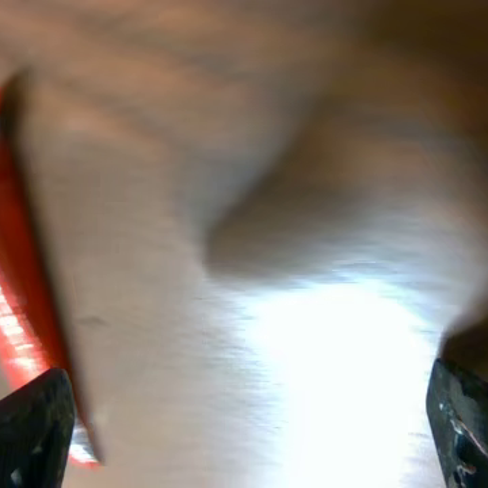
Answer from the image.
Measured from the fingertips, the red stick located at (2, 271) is 88 millimetres away.
